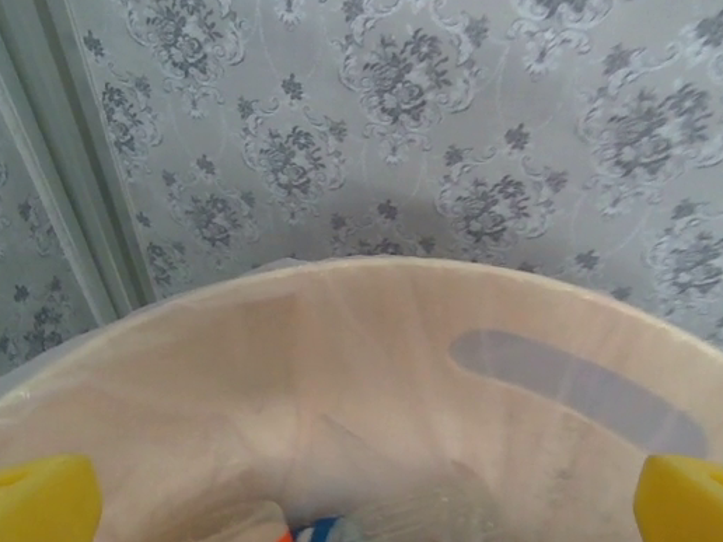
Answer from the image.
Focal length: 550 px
What depth does the camera see the surface at (234, 300) at? Answer in centimeters.
16.2 centimeters.
What depth does the camera see the surface at (460, 248) at? Answer in centimeters.
32.9 centimeters.
What depth does the camera see the surface at (531, 377) at? Answer in centimeters.
19.7 centimeters.
